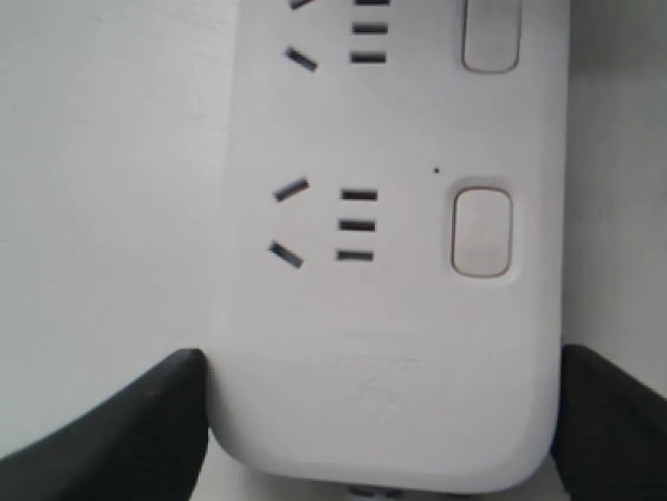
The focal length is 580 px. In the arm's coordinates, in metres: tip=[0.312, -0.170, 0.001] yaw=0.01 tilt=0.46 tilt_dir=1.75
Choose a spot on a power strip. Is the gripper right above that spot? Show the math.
Power strip: at (384, 354)
Going straight down, the gripper lands at: (384, 413)
Error right in the picture ≈ 0.001 m
Error up in the picture ≈ 0.012 m
Picture right, in the arm's axes = (cos(yaw), sin(yaw)) = (cos(0.01), sin(0.01)) = (1.000, 0.010)
Picture up, in the arm's axes = (-sin(yaw), cos(yaw)) = (-0.010, 1.000)
Move = error right × picture right + error up × picture up = 0.001 × (1.000, 0.010) + 0.012 × (-0.010, 1.000) = (0.001, 0.012) m
New position = tip + move = (0.312, -0.170) + (0.001, 0.012) = (0.313, -0.158) m
Distance to move = √(0.001² + 0.012²) = 0.012 m
Lined up (within 0.02 m)? 0.012 < 0.02, so yes
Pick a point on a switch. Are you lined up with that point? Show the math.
Switch: at (492, 20)
Going straight down, the gripper lands at: (384, 413)
Error right in the picture ≈ 0.023 m
Error up in the picture ≈ 0.080 m
Picture right, in the arm's axes = (cos(yaw), sin(yaw)) = (cos(0.01), sin(0.01)) = (1.000, 0.010)
Picture up, in the arm's axes = (-sin(yaw), cos(yaw)) = (-0.010, 1.000)
Move = error right × picture right + error up × picture up = 0.023 × (1.000, 0.010) + 0.080 × (-0.010, 1.000) = (0.022, 0.080) m
New position = tip + move = (0.312, -0.170) + (0.022, 0.080) = (0.334, -0.090) m
Distance to move = √(0.022² + 0.080²) = 0.083 m
Lined up (within 0.02 m)? 0.083 ≥ 0.02, so no
